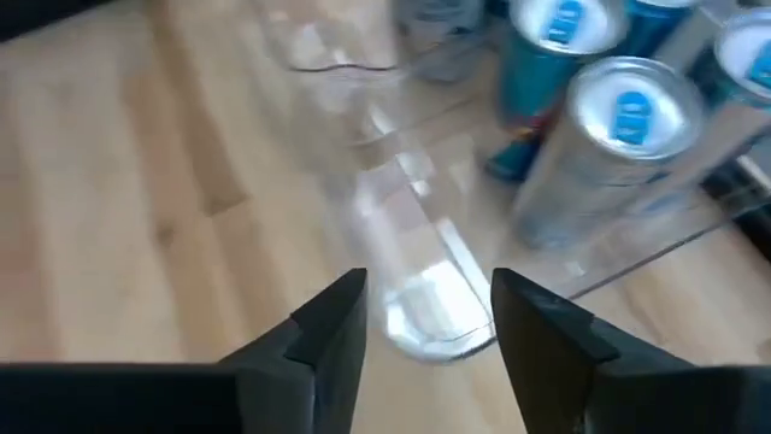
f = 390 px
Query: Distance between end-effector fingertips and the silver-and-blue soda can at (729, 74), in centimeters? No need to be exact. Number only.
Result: 17
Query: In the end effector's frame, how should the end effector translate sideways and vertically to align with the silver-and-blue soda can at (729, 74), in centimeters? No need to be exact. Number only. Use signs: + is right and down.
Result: [14, -5]
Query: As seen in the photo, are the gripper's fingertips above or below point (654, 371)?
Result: above
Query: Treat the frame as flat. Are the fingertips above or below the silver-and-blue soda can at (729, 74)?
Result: below
